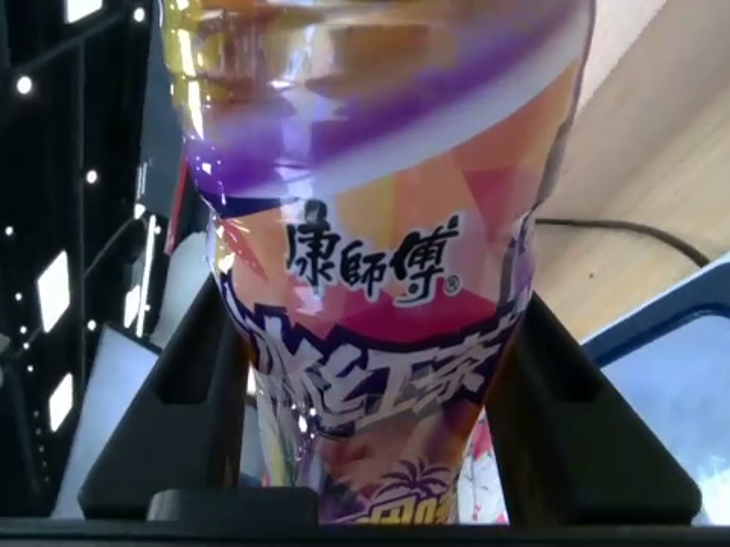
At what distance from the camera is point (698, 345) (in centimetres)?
25.0

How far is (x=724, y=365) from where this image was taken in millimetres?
234

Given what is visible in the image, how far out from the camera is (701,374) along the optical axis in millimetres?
244

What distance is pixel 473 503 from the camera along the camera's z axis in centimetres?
36.9

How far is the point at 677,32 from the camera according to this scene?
0.35 m

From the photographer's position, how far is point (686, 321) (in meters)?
0.26

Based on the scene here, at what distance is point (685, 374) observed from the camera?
9.95 inches

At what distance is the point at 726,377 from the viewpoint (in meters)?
0.23

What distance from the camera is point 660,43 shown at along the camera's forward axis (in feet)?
1.18
